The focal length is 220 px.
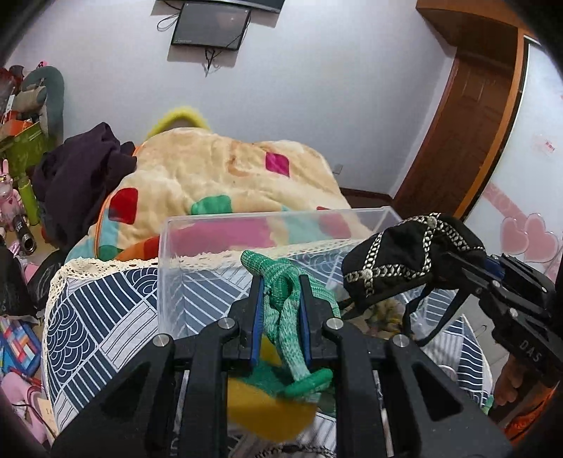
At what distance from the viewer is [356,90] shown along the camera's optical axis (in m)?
1.337

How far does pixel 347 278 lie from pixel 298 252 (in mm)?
108

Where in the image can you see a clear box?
(218, 249)

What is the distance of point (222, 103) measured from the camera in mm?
1157

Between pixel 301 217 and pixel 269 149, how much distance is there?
0.537 metres

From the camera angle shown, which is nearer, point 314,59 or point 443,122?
point 314,59

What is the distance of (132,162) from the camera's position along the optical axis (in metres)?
0.457

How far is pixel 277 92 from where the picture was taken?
121.6 centimetres

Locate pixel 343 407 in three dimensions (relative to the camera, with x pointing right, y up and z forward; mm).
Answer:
(17, -49, 42)

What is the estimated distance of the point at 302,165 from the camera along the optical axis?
711 millimetres

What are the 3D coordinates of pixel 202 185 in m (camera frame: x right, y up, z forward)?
(-0.203, 0.108, 0.516)

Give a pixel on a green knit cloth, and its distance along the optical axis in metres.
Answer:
[286,303], 0.100 metres

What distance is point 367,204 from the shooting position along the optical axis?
2.056 metres

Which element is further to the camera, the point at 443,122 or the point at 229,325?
the point at 443,122

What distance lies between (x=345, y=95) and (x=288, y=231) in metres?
1.571

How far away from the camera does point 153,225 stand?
0.420 meters

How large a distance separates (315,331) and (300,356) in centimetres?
1.4

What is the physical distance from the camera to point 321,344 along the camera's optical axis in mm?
71

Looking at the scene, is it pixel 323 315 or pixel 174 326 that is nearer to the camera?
pixel 323 315
